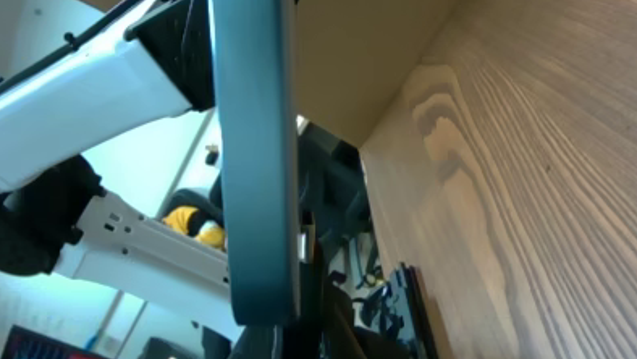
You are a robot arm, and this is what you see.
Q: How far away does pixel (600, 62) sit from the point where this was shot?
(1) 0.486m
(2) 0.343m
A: 1
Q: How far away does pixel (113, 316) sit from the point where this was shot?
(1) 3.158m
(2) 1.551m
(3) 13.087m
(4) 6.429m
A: 1
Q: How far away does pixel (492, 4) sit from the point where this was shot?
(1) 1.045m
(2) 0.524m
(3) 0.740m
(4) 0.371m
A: 3
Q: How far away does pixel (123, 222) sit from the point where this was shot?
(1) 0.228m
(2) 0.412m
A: 2
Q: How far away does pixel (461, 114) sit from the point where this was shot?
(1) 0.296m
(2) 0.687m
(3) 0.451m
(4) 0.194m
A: 2
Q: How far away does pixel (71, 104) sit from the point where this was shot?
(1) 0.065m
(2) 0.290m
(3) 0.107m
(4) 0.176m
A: 2
